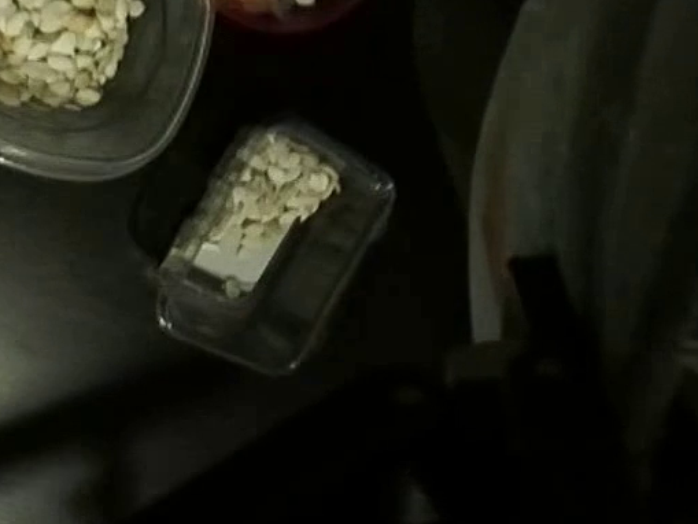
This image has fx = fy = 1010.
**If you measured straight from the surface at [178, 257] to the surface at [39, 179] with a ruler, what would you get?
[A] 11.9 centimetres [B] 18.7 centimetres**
[A] 11.9 centimetres

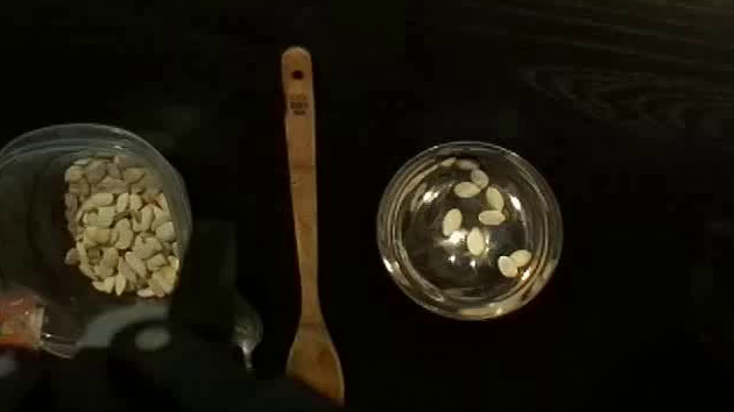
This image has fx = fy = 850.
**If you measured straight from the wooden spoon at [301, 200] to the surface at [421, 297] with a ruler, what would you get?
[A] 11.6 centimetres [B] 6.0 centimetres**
[A] 11.6 centimetres

